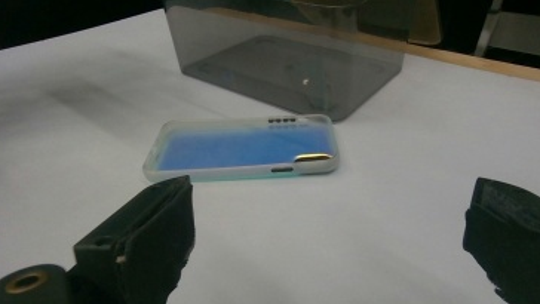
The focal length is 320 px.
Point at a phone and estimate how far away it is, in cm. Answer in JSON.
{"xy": [267, 147], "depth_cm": 26.7}
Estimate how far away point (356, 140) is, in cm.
27.4
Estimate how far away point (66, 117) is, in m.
0.31
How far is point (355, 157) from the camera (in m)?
0.26
